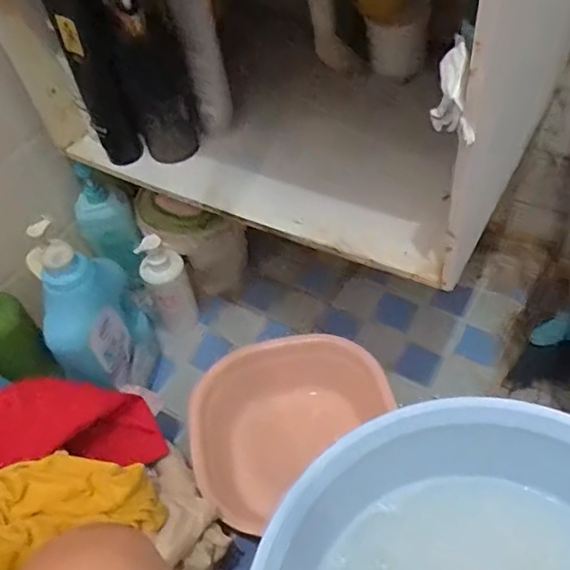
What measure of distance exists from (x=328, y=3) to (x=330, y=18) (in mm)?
19

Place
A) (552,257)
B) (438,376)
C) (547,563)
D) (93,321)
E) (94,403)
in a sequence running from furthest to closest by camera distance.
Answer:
(552,257)
(438,376)
(93,321)
(94,403)
(547,563)

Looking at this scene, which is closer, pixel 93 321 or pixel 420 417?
pixel 420 417

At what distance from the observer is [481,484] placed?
0.574 metres

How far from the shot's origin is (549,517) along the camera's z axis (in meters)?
0.541

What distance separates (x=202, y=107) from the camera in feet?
2.475

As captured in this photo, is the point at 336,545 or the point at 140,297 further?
the point at 140,297

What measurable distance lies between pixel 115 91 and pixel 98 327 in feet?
1.019

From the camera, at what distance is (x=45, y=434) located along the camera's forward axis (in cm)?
65.9

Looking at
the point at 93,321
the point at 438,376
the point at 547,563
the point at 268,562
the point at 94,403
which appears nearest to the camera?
the point at 268,562

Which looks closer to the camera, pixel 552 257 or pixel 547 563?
pixel 547 563

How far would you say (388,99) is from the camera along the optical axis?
803mm

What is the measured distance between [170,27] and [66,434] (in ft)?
1.635

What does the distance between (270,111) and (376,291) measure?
1.209 ft

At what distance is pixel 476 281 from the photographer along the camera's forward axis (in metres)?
0.987

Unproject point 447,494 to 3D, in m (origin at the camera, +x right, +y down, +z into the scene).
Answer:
(0.168, 0.217, 0.570)

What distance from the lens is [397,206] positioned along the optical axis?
2.795ft

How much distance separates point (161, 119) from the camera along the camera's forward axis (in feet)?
2.494

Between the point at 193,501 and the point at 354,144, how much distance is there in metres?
0.529

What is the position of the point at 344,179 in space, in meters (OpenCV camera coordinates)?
(0.088, -0.156, 0.837)

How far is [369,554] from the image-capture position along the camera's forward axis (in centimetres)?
53.4

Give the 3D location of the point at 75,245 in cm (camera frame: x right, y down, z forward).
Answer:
(-32.8, -6.2, 90.2)

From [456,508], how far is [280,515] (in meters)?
0.202
